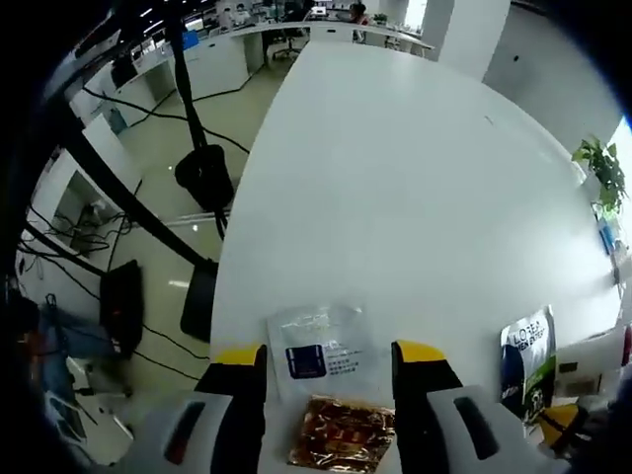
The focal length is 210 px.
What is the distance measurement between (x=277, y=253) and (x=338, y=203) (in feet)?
0.205

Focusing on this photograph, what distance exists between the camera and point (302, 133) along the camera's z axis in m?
0.205

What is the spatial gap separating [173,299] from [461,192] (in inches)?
45.88

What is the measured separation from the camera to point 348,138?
0.203m

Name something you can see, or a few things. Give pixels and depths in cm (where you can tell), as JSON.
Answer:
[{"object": "gold foil packet", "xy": [341, 433]}, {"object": "blue label", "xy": [317, 353], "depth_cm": 12.2}, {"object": "long white table", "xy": [395, 168], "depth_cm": 18.8}]

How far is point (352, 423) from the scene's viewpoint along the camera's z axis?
0.326 feet

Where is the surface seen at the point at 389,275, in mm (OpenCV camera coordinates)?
(46, 18, 144)

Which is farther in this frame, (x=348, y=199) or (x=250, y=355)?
(x=348, y=199)

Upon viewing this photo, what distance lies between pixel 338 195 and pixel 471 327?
6.15 inches

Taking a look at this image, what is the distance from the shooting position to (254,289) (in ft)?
0.448

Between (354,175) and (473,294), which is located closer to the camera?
(473,294)

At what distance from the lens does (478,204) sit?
178 mm

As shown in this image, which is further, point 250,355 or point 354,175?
point 354,175

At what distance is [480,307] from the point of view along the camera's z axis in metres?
0.134

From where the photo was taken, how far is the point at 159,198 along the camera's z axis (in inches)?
42.26

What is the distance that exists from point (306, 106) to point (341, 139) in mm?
92

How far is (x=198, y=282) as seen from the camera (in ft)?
2.636

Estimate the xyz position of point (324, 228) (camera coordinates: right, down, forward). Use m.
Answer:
(-0.001, -0.016, 0.157)
